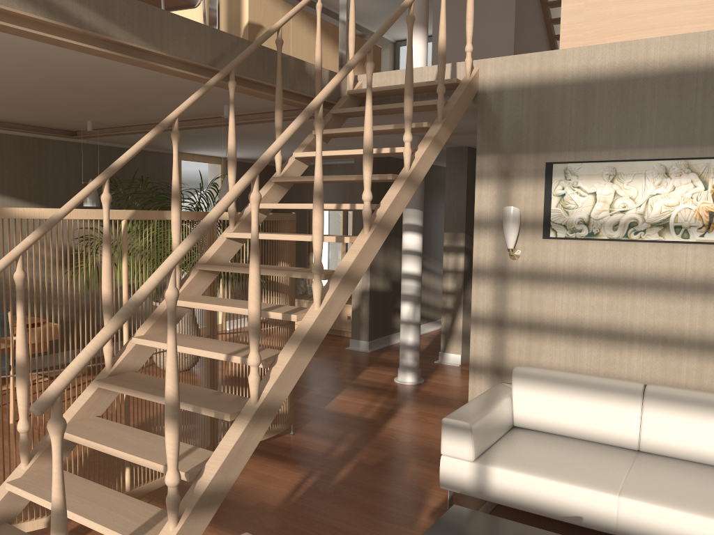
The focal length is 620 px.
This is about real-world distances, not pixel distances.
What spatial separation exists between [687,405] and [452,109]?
214 centimetres

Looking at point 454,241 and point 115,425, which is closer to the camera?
point 115,425

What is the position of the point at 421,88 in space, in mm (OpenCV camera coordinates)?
(446, -1236, 4272)

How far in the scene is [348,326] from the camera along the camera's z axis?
8220 mm

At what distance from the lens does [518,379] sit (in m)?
3.71

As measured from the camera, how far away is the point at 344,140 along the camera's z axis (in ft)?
20.7

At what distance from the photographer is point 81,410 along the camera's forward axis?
9.31 ft

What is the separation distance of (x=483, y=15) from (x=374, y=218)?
572 centimetres

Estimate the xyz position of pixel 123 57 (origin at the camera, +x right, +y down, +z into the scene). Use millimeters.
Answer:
(-1165, -1050, 3089)

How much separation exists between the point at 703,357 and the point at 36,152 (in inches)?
242

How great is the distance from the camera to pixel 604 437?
3.40 meters

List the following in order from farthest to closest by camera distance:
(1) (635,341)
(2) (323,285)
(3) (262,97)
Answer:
(2) (323,285)
(3) (262,97)
(1) (635,341)

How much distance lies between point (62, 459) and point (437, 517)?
219 cm

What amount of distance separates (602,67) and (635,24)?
375mm

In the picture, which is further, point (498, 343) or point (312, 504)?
point (498, 343)

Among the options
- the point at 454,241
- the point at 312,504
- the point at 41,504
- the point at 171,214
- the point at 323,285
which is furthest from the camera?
the point at 323,285

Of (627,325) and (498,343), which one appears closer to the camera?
(627,325)

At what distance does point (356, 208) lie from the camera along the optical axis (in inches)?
130

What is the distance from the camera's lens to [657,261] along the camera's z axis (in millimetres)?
3670

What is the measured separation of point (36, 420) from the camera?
4.82 metres

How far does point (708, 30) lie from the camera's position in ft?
11.9

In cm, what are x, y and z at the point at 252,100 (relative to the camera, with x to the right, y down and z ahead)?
(-78, -125, 462)

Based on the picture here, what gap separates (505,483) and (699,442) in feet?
3.38
